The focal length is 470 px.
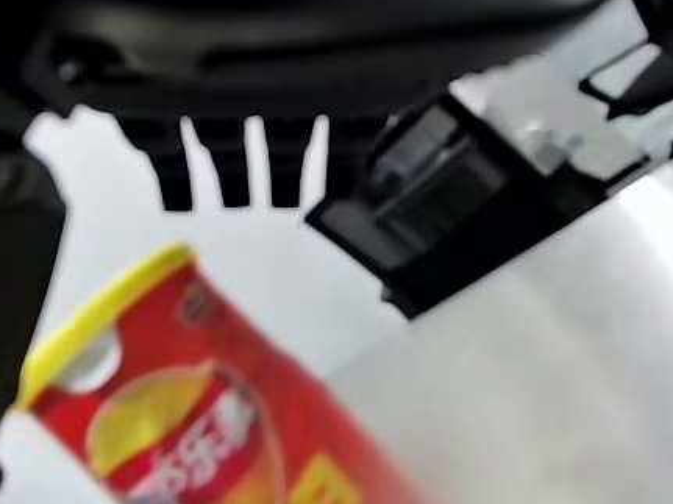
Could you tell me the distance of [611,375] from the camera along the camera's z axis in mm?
271

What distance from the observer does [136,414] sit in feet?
0.378

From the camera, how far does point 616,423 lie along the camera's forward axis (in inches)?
9.64

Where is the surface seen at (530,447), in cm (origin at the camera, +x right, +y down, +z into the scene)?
(10.3, 10.5, 28.0)

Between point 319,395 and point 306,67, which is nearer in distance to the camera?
point 306,67

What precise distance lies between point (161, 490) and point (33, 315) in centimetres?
6.7

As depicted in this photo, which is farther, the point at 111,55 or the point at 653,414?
the point at 653,414

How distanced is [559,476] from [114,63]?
10.58 inches

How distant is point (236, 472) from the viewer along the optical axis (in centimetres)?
11.8

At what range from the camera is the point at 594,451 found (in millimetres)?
243

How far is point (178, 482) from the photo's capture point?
0.376 ft

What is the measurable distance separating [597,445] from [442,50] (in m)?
0.243

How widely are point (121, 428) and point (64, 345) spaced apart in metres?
0.025

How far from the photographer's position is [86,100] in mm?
62

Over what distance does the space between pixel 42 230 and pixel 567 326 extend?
33.8 centimetres

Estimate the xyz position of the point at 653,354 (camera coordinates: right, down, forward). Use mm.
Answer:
(153, 49, 257)

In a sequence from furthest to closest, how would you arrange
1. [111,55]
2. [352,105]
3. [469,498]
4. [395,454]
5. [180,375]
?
1. [395,454]
2. [469,498]
3. [180,375]
4. [352,105]
5. [111,55]

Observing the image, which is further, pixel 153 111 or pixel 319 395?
pixel 319 395

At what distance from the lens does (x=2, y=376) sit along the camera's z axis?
6.7 cm

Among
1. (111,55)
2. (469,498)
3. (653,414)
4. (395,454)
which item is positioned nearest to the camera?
(111,55)

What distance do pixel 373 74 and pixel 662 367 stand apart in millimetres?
245

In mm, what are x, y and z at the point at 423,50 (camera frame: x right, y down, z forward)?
(11, -25, 59)

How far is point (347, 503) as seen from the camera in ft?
0.407
